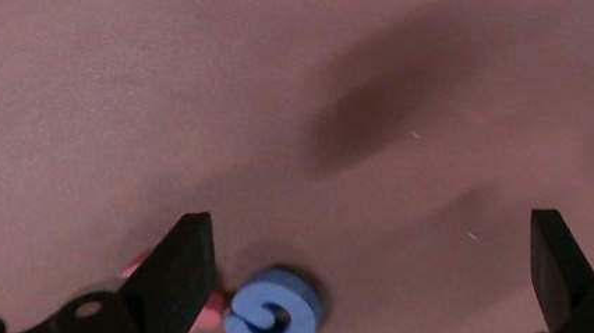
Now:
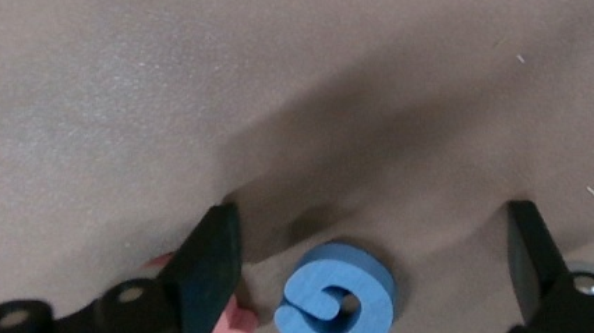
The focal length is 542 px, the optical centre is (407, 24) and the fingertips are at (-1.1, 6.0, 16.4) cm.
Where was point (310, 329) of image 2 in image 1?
out of view
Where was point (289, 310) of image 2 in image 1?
[235, 320]
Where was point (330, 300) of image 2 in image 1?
[268, 314]
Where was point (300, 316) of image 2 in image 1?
[244, 325]
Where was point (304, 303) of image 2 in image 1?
[248, 315]
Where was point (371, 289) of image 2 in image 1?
[300, 307]
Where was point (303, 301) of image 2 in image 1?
[246, 314]
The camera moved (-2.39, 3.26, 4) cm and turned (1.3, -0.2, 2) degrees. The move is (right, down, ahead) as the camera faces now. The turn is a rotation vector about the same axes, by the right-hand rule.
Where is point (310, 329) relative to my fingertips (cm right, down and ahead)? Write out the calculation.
Match in image 1: out of view, so can't triangulate
Estimated depth ≈ 14.8 cm
Right of the camera = (x - centre x) · depth / focal length = (310 - 407) · 14.8 / 542 = -2.6 cm
Down from the camera = (y - centre y) · depth / focal length = (329 - 24) · 14.8 / 542 = 8.3 cm
From the fingertips = (right, down, depth) - fingertips = (-2.6, 8.3, 14.8) - (-1.1, 6.0, 16.4) = (-1.5, 2.3, -1.6) cm
Would the fingertips close on that exact spot? no
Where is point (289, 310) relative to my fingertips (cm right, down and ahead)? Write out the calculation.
Match in image 1: (235, 320)
Lens distortion: small
Corrected for the turn = (235, 320) rotated by (-1.3, 0.2, -2) degrees = (246, 342)
Parallax in x = 246 - 289 = -43 px
Pixels from centre = 246 - 407 = -161 px
Depth = (focal length · move right - pixels from centre · move ahead) / parallax = (542 · (-2.39) - (-161) · 4) / (-43) = (-1295.38 - (-644)) / (-43) = -651.38 / (-43) = 15.1 cm
Right of the camera = (x - centre x) · depth / focal length = (289 - 407) · 15.1 / 542 = -3.3 cm
Down from the camera = (y - centre y) · depth / focal length = (310 - 24) · 15.1 / 542 = 8.0 cm
From the fingertips = (right, down, depth) - fingertips = (-3.3, 8.0, 15.1) - (-1.1, 6.0, 16.4) = (-2.2, 2.0, -1.3) cm
Would the fingertips close on that exact spot? no
